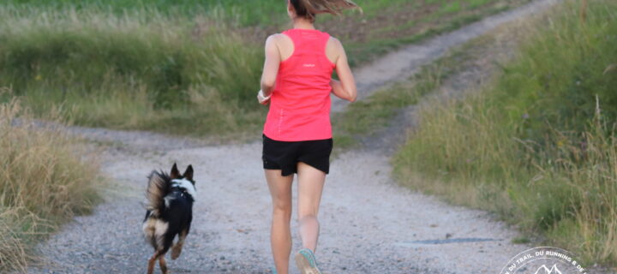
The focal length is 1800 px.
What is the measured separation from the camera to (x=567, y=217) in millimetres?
14047

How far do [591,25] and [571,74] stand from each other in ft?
5.75

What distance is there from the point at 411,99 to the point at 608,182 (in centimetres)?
1536

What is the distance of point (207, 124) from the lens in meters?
27.3

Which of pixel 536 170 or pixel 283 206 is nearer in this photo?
pixel 283 206

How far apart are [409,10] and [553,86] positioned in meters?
32.2

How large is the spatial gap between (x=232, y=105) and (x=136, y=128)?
1977 millimetres

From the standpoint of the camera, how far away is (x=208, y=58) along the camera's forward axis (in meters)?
30.2

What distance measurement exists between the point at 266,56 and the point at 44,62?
22483 millimetres

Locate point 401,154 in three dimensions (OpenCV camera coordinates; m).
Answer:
(1.13, 0.21, 21.92)

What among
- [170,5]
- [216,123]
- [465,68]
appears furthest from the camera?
[170,5]

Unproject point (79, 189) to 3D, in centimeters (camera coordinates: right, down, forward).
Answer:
(-203, 47, 1591)

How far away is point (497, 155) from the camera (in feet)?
62.6

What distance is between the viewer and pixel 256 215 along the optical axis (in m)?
17.0

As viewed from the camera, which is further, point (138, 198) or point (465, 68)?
point (465, 68)

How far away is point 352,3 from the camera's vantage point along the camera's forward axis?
9.43 meters

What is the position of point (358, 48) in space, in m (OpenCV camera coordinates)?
(1.05, -1.87, 37.78)

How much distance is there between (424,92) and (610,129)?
1258 centimetres

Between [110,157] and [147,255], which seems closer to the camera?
[147,255]

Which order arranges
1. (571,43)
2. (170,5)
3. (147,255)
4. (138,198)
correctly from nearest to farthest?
(147,255) < (138,198) < (571,43) < (170,5)

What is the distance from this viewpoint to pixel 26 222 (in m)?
13.1

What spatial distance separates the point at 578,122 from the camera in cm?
1870

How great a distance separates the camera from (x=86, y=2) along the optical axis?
48.8m
